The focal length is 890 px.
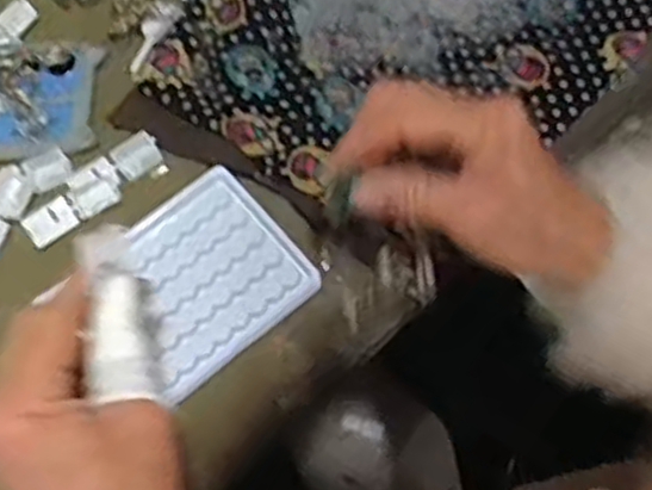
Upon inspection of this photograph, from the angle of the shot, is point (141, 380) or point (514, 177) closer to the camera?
point (141, 380)

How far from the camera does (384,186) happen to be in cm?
40.0

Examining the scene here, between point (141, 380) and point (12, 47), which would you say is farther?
point (12, 47)

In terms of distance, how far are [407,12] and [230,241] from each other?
18.5 centimetres

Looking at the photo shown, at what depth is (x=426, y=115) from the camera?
0.393 meters

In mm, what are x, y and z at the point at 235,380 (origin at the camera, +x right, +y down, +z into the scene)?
(-47, 70, 468)

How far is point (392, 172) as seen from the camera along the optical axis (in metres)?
0.397

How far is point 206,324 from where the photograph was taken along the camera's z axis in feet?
1.558

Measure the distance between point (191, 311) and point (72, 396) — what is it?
143mm

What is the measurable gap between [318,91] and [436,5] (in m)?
0.093

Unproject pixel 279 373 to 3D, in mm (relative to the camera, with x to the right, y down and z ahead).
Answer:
(-24, 67, 471)

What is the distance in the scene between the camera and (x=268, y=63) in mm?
540

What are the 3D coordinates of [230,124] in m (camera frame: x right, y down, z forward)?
(-0.056, -0.070, 0.515)

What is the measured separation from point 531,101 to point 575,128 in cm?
3.0

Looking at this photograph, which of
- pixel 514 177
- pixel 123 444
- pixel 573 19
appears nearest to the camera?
pixel 123 444

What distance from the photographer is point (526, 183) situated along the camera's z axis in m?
0.383

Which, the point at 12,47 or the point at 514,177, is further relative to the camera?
the point at 12,47

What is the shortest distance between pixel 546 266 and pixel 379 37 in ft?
0.704

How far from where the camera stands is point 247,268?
0.485 meters

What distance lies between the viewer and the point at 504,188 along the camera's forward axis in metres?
0.385

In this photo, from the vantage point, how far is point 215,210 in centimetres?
50.1

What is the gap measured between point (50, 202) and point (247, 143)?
0.117m

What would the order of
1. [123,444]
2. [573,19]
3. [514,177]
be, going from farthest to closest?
1. [573,19]
2. [514,177]
3. [123,444]
